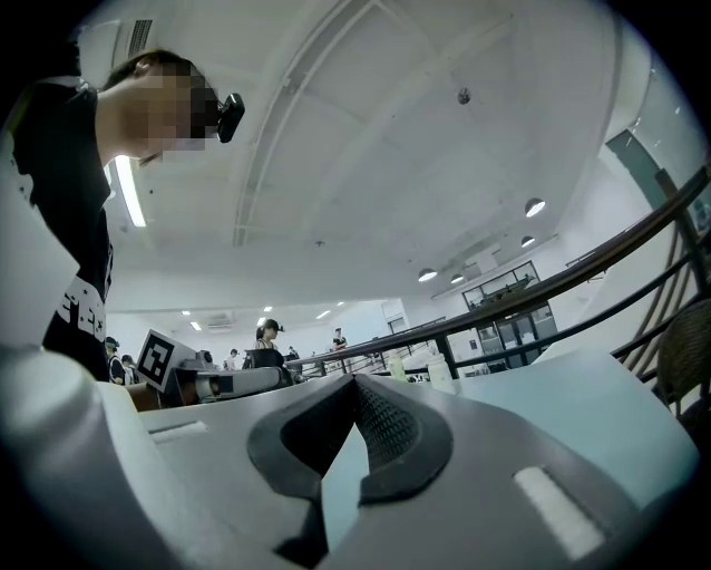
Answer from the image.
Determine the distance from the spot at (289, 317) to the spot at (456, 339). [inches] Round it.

285 in.

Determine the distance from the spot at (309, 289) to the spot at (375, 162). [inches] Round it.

112 in.

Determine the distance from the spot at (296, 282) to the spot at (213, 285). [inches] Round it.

66 in.

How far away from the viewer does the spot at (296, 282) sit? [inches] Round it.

142 in.

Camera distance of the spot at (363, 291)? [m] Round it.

4.65 m.

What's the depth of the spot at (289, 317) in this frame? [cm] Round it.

535 cm.

